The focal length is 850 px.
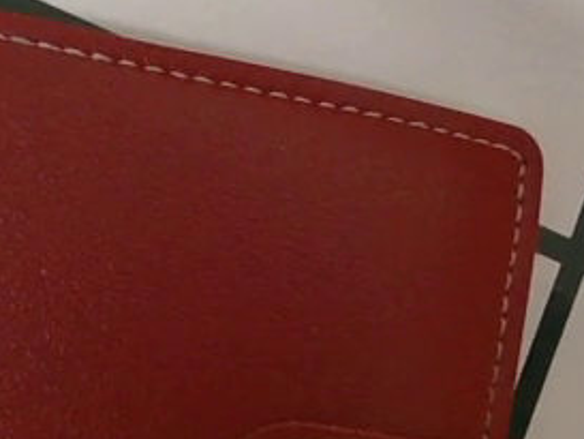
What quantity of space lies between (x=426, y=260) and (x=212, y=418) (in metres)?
0.030

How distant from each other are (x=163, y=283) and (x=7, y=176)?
0.020m

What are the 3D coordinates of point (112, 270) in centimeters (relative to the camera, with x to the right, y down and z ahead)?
(-2.0, 0.6, 9.2)

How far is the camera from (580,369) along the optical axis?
4.82 inches

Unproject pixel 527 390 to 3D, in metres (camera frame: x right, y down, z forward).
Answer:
(0.034, 0.025, 0.121)

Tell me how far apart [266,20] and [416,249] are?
4.3 cm

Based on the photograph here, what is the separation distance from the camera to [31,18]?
0.318 feet

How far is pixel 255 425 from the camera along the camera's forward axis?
3.59 inches

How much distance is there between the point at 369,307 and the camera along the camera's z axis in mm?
96

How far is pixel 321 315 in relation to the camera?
3.73 inches

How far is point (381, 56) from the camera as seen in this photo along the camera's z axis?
0.124 m

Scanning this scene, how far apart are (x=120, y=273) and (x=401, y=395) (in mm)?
34

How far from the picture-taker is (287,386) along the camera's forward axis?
0.304 ft

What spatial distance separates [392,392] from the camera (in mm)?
95

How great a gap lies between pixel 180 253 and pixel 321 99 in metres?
0.025

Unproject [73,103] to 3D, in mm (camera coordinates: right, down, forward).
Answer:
(-24, -13, 95)

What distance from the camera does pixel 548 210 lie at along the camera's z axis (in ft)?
0.411
